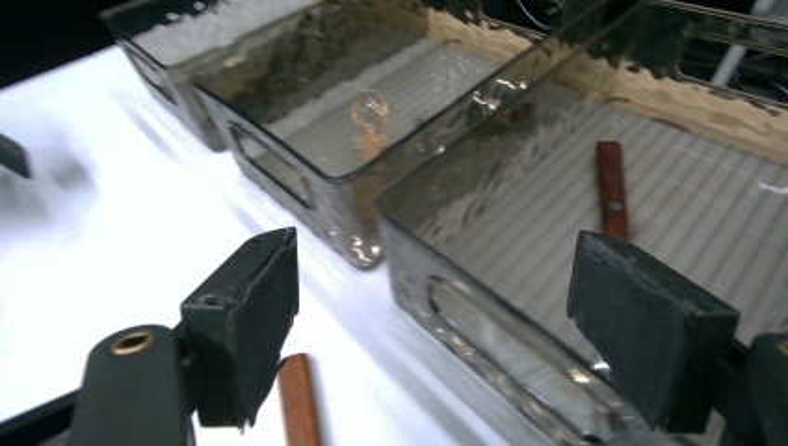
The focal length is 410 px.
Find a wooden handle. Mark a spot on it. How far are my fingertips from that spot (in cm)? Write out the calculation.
Where the fingertips would meet: pixel (425, 246), depth ≈ 11.2 cm
Wooden handle: pixel (296, 394), depth ≈ 19.1 cm
Forward = object depth - fingertip depth = 19.1 - 11.2 = 7.9 cm
Right of the fingertips ≈ -5.5 cm
Down from the fingertips ≈ 7.5 cm
Straight-line distance = √(forward² + right² + down²) = √(7.9² + (-5.5)² + 7.5²) = 12.2 cm
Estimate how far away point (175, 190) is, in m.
0.309
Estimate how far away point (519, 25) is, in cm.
35.5
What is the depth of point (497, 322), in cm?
14.5
